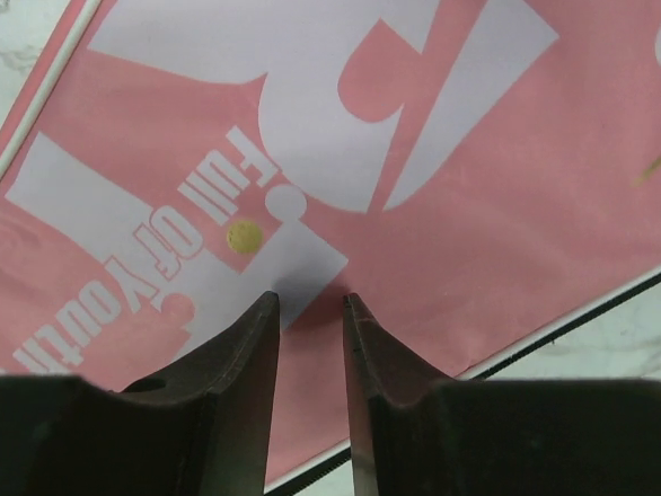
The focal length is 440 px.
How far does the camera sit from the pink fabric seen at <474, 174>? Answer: 145 millimetres
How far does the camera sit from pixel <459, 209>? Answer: 148 millimetres
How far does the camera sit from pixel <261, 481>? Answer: 110 millimetres
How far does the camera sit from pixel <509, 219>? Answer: 148 millimetres
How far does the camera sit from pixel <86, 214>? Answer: 161 millimetres
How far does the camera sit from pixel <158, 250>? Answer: 162 millimetres
